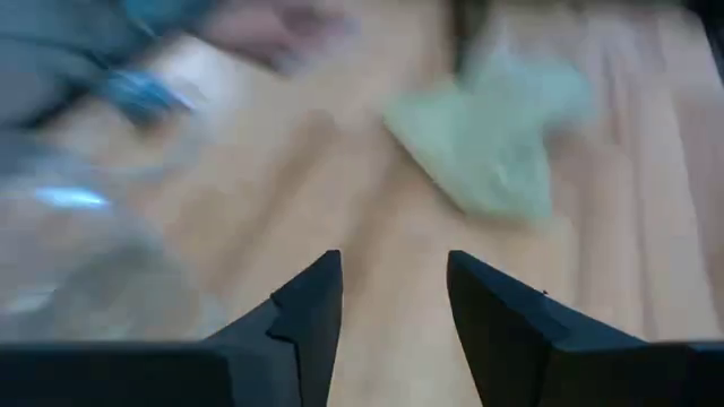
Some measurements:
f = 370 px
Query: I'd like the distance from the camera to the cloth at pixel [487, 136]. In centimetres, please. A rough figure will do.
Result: About 39 cm
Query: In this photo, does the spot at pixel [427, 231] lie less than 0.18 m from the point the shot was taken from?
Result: No
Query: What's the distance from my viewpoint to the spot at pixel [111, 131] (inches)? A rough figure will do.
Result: About 18 in
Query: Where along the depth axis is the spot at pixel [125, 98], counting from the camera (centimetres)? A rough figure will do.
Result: About 42 cm
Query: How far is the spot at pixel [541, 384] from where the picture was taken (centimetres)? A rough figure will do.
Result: About 6 cm
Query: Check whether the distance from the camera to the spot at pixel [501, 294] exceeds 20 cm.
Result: No
